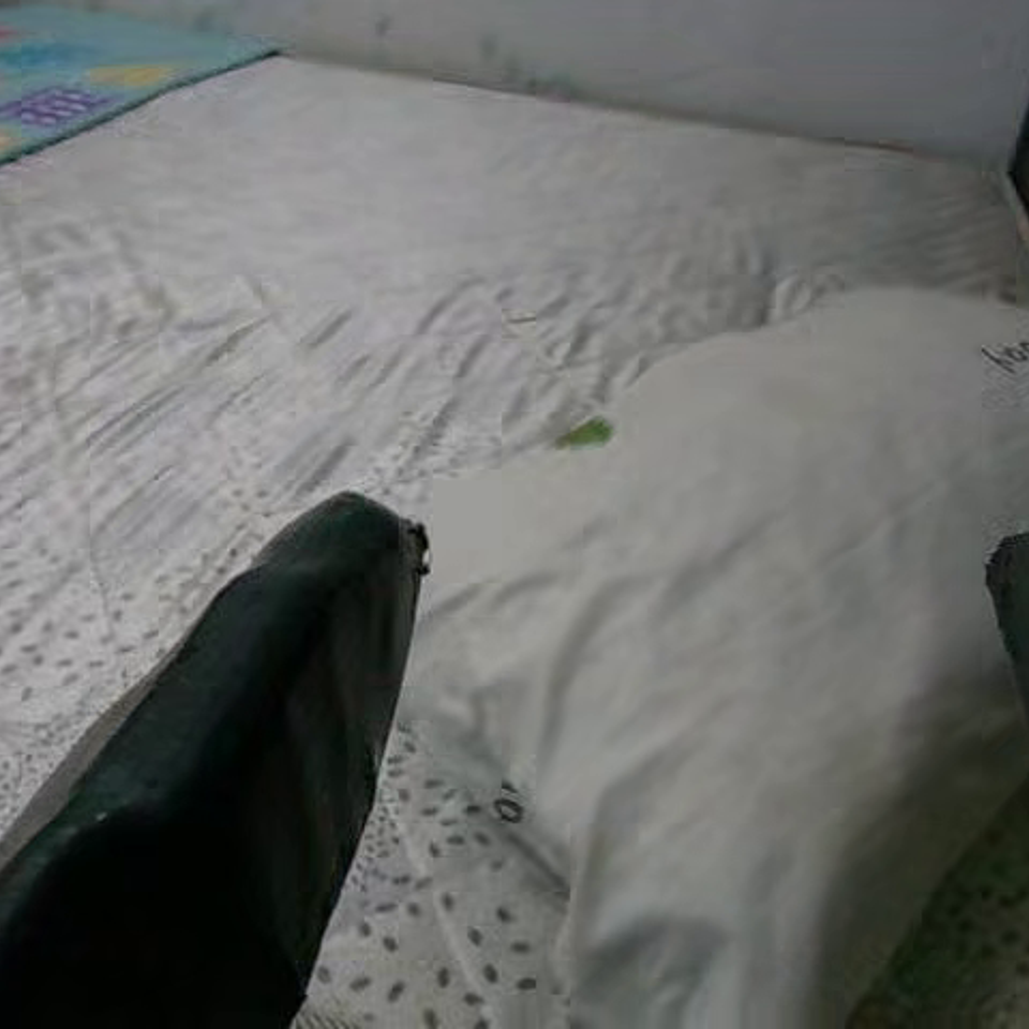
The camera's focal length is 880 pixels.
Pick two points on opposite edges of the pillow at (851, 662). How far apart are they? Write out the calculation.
Real span: about 28.0 cm
Edges: (553, 452), (1019, 781)
Apparent span = sqrt((1019 - 553)^2 + (781 - 452)^2) = 570 px
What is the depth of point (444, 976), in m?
0.399
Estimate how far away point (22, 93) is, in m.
1.210
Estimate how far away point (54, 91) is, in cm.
122.7
